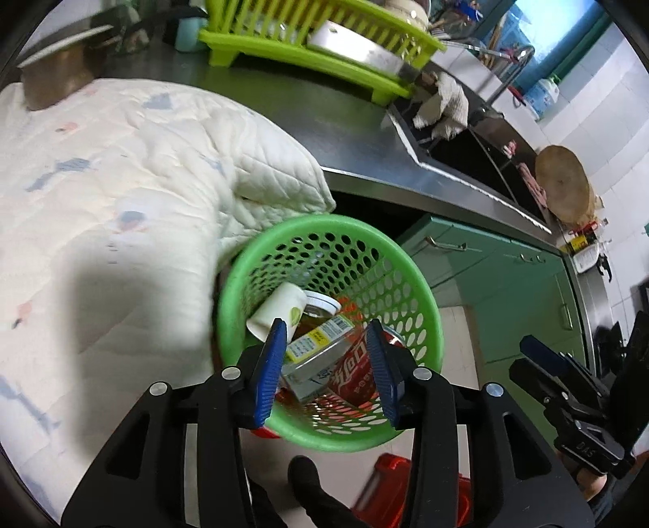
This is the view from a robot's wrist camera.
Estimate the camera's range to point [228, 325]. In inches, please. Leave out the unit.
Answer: 8
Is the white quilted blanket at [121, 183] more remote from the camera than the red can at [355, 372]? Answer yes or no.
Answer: no
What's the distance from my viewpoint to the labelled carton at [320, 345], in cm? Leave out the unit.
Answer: 32
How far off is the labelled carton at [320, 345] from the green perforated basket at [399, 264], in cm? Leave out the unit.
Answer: 15
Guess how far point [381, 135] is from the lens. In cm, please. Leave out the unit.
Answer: 34
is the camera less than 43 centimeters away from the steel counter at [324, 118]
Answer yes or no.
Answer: yes
